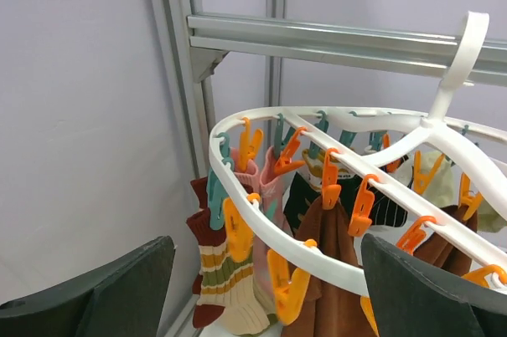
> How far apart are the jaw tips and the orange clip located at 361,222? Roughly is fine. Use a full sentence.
From the end effector fingertips to the orange clip located at 361,222 it is 17 cm.
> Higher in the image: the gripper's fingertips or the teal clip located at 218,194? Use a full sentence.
In the image, the teal clip located at 218,194 appears higher than the gripper's fingertips.
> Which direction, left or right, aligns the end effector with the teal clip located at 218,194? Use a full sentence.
The teal clip located at 218,194 lies to the gripper's left.
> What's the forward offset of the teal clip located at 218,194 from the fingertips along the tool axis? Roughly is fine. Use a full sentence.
The approach depth from the fingertips to the teal clip located at 218,194 is about 12 cm.
